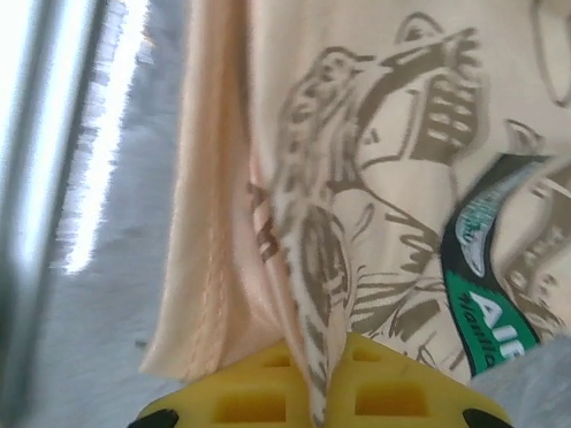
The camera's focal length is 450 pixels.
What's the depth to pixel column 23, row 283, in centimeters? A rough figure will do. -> 18cm
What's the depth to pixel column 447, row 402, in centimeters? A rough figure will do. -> 7cm
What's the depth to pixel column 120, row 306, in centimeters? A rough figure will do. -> 18cm
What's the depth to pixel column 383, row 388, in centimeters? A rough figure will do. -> 7cm
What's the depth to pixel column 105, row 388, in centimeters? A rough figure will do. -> 19cm
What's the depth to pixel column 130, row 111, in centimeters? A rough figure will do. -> 17cm
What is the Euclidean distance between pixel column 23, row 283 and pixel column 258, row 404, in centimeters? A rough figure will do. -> 14cm
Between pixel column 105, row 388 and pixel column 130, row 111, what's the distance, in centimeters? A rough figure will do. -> 11cm
